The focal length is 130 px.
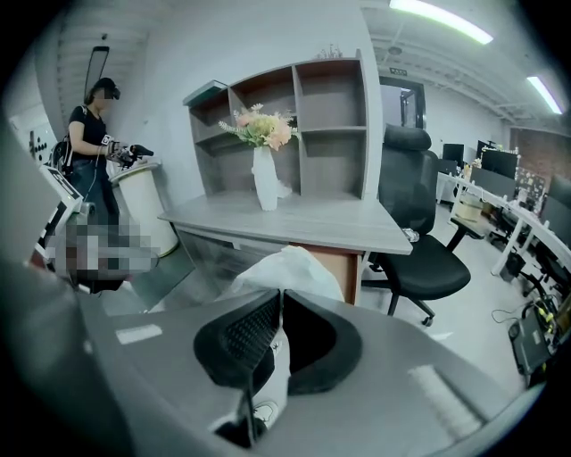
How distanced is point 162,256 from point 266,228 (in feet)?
3.761

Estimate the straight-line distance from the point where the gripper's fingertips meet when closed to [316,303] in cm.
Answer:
3.9

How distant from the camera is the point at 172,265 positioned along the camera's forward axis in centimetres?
82.7

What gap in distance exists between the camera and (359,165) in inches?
21.04

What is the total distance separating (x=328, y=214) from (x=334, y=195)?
0.669 ft

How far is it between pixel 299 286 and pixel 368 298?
101.0cm

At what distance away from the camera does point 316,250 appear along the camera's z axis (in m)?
0.424

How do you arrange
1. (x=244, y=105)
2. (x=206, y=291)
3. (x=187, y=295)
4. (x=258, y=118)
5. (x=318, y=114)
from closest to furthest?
(x=258, y=118)
(x=318, y=114)
(x=244, y=105)
(x=187, y=295)
(x=206, y=291)

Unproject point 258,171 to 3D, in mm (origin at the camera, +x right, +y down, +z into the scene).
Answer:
(-81, -171, 402)

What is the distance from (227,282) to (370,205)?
1.107 meters

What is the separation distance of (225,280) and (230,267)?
0.788ft

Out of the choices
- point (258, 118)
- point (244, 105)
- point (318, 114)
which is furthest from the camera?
point (244, 105)

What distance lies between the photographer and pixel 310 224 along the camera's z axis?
0.357m

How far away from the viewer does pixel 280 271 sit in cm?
11.2

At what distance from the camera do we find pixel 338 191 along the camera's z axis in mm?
617

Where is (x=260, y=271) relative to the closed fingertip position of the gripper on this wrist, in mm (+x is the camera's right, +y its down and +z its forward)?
(-13, -13, 7)

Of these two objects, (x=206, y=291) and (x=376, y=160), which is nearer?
(x=376, y=160)

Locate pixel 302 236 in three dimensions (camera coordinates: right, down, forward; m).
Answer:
(0.041, 0.025, 0.309)

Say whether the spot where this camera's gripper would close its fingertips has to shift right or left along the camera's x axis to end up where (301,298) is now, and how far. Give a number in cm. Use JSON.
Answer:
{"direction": "right", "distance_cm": 1.9}

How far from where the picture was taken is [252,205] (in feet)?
1.750

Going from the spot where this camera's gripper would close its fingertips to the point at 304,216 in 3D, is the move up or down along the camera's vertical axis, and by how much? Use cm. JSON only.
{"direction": "up", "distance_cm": 8.3}

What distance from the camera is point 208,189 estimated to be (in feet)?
2.588

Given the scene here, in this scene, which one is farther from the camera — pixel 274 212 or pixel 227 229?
pixel 274 212

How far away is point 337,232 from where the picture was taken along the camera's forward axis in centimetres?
30.9

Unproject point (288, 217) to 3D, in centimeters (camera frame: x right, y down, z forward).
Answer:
(1.4, -2.7, 40.7)

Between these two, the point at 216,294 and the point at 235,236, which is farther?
the point at 216,294

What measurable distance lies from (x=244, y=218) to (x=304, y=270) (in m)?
0.363
